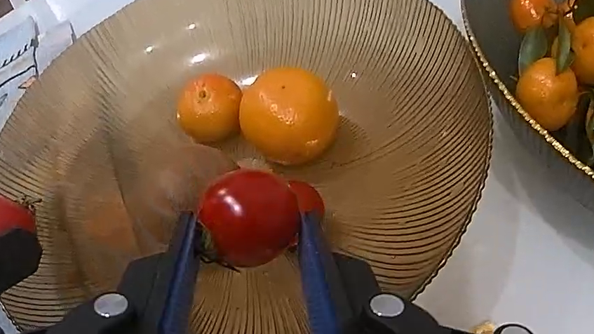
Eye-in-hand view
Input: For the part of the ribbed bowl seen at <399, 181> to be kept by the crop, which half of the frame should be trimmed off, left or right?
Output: Left
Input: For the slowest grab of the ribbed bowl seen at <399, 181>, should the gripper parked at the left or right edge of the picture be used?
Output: Left
